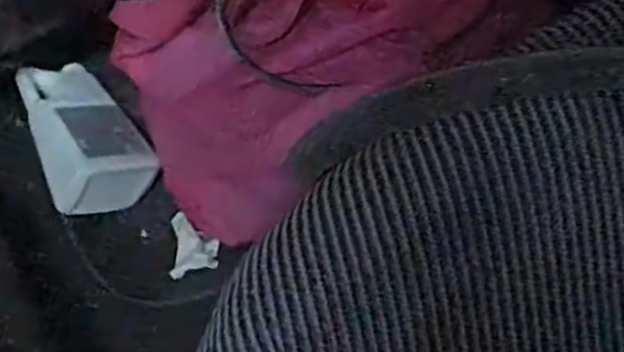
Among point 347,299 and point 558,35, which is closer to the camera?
point 347,299

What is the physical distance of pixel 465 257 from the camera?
0.326 metres

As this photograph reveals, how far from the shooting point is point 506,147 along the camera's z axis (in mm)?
338

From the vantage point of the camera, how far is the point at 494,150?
0.338 m

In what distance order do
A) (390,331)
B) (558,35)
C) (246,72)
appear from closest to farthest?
1. (390,331)
2. (558,35)
3. (246,72)

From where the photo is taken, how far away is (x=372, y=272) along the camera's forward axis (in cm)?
32.0

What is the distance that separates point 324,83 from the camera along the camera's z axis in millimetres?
581

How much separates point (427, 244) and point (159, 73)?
376mm

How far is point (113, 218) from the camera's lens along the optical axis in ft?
2.148

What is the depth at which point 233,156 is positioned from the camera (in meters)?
0.600

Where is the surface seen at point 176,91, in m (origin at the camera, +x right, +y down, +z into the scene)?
(-0.117, -0.073, 0.624)

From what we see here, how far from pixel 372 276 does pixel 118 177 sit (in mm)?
366

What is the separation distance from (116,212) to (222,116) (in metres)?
0.141

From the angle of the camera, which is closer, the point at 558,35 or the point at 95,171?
the point at 558,35

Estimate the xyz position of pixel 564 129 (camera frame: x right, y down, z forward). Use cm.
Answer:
(11.3, -2.1, 33.7)

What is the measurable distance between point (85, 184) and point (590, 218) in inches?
16.30

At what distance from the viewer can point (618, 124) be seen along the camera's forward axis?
0.341 m

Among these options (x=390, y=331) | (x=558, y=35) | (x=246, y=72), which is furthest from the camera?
(x=246, y=72)

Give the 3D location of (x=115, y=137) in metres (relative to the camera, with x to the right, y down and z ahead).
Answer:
(-0.174, -0.034, 0.635)

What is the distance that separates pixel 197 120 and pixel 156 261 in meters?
0.132

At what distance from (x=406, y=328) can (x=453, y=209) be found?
0.056 meters

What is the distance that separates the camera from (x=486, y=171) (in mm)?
335

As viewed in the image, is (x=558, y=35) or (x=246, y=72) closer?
(x=558, y=35)
